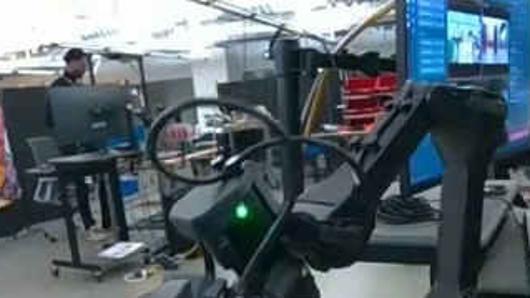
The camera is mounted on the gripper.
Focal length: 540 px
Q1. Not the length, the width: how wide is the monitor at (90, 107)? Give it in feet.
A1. 1.8

